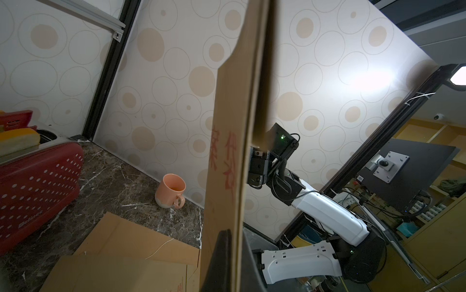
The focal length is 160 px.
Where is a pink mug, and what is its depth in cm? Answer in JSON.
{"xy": [167, 201], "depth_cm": 59.3}
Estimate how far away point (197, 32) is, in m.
0.596
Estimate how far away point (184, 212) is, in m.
0.655
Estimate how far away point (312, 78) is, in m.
0.620
